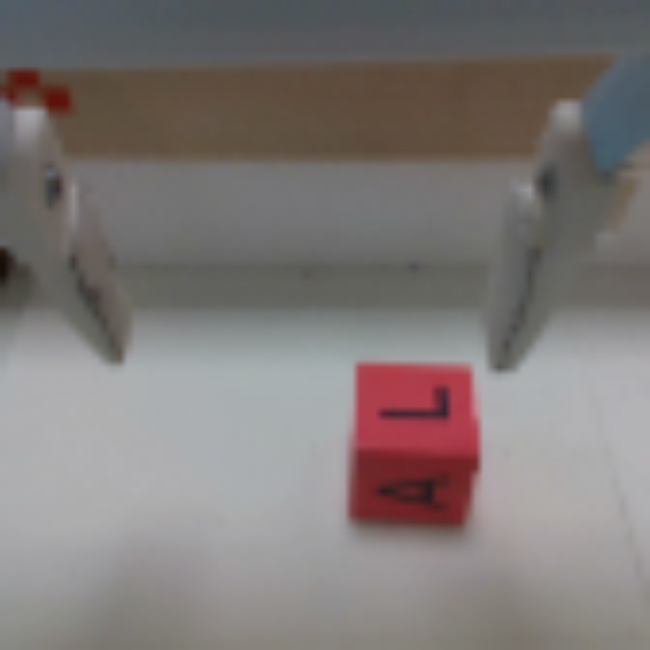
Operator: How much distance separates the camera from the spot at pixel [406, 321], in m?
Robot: It's roughly 0.309 meters from the lens.
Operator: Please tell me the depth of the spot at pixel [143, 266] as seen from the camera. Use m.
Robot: It's 0.330 meters away.
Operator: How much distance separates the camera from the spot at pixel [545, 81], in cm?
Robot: I'd say 24.6 centimeters.
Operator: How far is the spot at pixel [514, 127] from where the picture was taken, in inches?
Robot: The spot at pixel [514, 127] sits about 10.1 inches away.
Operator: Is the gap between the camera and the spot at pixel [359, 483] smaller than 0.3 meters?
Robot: Yes
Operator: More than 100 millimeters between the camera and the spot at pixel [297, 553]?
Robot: Yes
